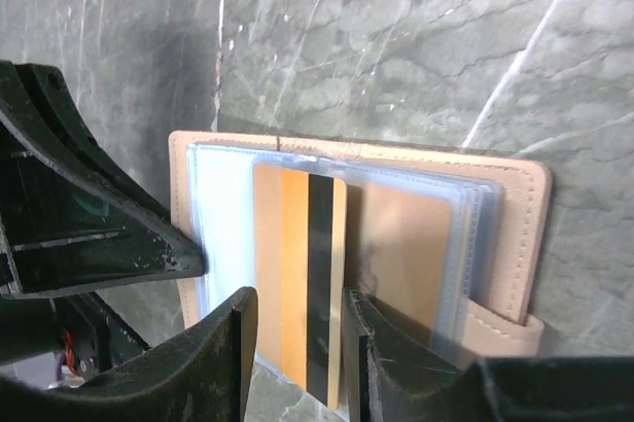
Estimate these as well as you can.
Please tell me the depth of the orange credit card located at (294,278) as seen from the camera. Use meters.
The camera is 0.169 m from the orange credit card located at (294,278).
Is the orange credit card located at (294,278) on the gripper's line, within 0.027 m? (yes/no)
Yes.
